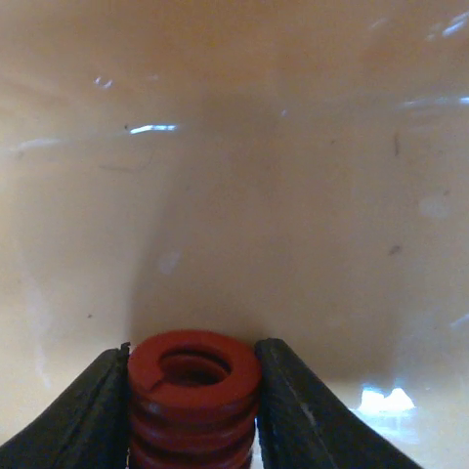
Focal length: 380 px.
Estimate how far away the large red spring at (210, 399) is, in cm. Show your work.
Physical size ≈ 2.7 cm
Opposite edges: (130, 399), (258, 399)
Apparent size = 258 − 130 = 128 px
Depth = focal length × physical size / apparent size = 380 × 2.7 / 128 = 8.0 cm
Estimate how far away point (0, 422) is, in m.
0.120
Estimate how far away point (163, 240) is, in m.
0.095
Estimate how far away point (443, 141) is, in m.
0.076
